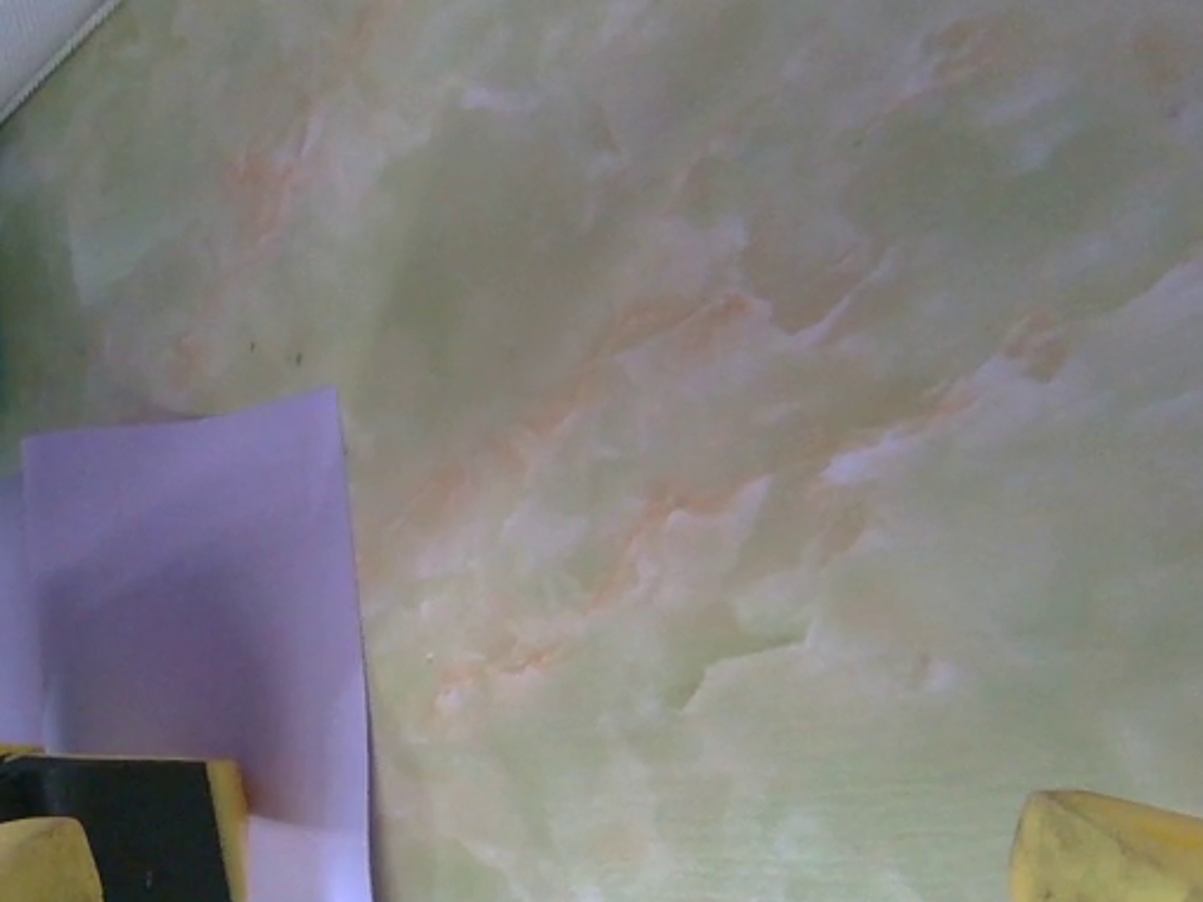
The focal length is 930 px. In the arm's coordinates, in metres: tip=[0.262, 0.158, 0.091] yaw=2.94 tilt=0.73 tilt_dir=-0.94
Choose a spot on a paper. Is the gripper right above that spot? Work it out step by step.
Paper: pixel (171, 571)
Where the gripper would land: (803, 707)
Gap right in the picture ≈ -0.170 m
Gap up in the picture ≈ 0.022 m
Picture right, in the arm's axes = (cos(yaw), sin(yaw)) = (cos(2.94), sin(2.94)) = (-0.980, 0.200)
Picture up, in the arm's axes = (-sin(yaw), cos(yaw)) = (-0.200, -0.980)
Move = gap right × picture right + gap up × picture up = -0.170 × (-0.980, 0.200) + 0.022 × (-0.200, -0.980) = (0.162, -0.056) m
Goal = tip + move = (0.262, 0.158) + (0.162, -0.056) = (0.424, 0.102) m
Length of the move = √(0.162² + (-0.056)²) = 0.171 m
Lined up (within 0.02 m)? 0.171 ≥ 0.02, so no
